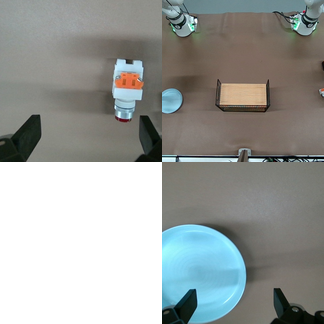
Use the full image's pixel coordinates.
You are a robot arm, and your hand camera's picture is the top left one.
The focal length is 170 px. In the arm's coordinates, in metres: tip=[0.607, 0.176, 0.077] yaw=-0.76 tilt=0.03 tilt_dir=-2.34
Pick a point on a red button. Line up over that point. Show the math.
Red button: pixel (127, 89)
Where the gripper would land: (93, 96)
Error right in the image ≈ 0.046 m
Error up in the image ≈ 0.018 m
Image right, in the arm's axes = (cos(yaw), sin(yaw)) = (cos(-0.76), sin(-0.76)) = (0.725, -0.689)
Image up, in the arm's axes = (-sin(yaw), cos(yaw)) = (0.689, 0.725)
Move = error right · image right + error up · image up = 0.046 · (0.725, -0.689) + 0.018 · (0.689, 0.725) = (0.046, -0.019) m
Goal = tip + move = (0.607, 0.176) + (0.046, -0.019) = (0.653, 0.157) m
Distance to move = √(0.046² + (-0.019)²) = 0.050 m
Lined up to begin with (within 0.02 m)? 0.050 ≥ 0.02, so no
